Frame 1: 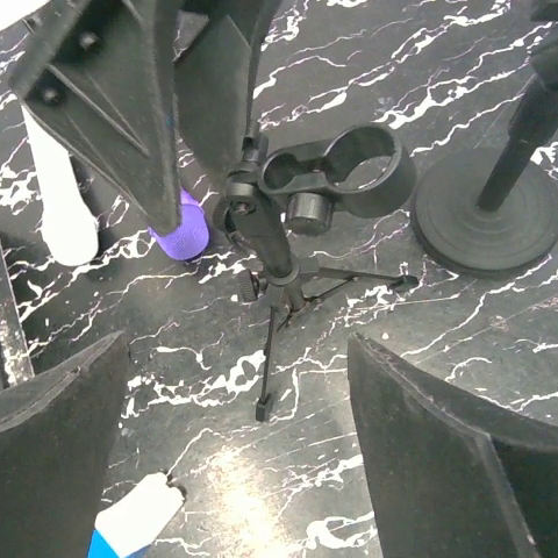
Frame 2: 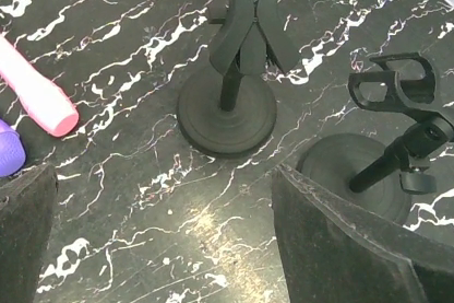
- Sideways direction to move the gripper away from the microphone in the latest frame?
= right
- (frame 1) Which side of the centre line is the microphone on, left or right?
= left
